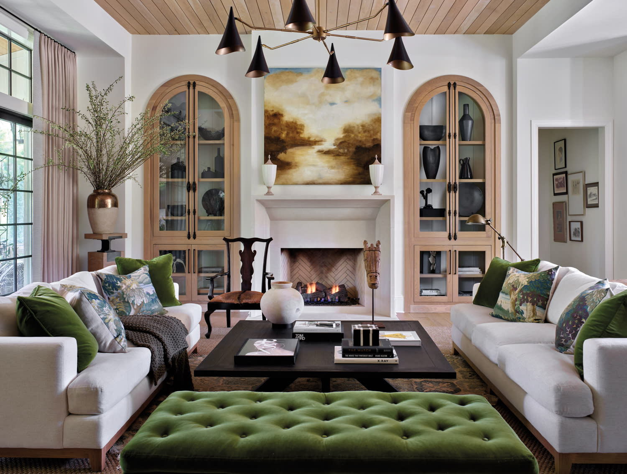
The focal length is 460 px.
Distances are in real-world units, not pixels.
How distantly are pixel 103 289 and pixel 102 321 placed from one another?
0.70 meters

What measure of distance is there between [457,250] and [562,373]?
342 cm

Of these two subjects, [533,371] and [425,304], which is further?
[425,304]

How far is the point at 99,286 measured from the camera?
3051 millimetres

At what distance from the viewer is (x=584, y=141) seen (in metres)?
5.70

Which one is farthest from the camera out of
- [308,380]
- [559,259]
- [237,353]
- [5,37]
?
[559,259]

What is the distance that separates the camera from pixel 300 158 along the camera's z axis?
5219mm

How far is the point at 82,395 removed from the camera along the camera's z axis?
1899 mm

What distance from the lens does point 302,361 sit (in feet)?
7.57

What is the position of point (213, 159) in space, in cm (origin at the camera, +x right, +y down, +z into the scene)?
(-118, -92, 536)

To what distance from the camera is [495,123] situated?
5293 millimetres

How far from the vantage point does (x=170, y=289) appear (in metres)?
3.53

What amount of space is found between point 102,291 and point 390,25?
2.39 meters

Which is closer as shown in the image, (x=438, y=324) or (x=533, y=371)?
(x=533, y=371)

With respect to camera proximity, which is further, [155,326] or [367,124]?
[367,124]

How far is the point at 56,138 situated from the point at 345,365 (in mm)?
3894

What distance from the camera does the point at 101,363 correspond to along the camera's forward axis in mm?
2164

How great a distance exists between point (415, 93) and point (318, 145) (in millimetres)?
1276

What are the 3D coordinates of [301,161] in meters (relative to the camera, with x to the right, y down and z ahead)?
(-0.14, -0.87, 5.22)

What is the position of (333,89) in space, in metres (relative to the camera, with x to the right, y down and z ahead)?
(0.23, -1.68, 5.19)

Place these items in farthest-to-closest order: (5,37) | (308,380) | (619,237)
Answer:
(619,237)
(5,37)
(308,380)

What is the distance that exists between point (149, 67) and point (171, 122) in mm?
691

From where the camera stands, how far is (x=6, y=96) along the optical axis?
13.3 feet
